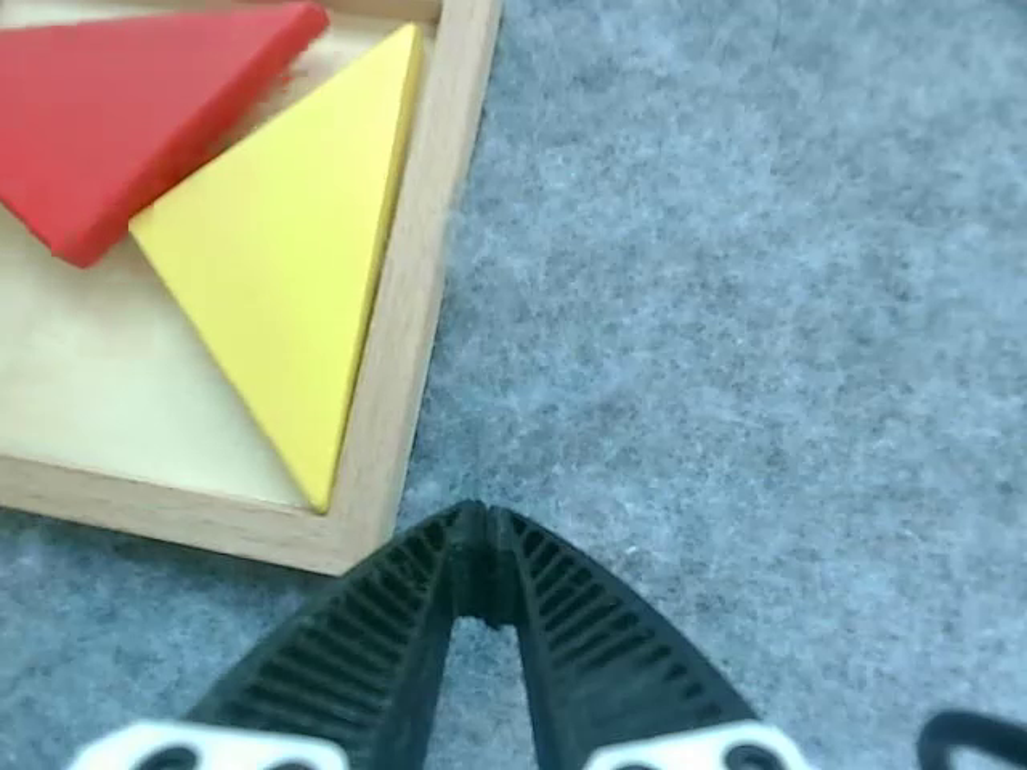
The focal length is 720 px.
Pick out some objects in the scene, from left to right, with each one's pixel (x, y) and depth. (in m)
- red triangle block: [98, 121]; 0.139 m
- wooden tray: [114, 413]; 0.141 m
- yellow triangle block: [273, 249]; 0.135 m

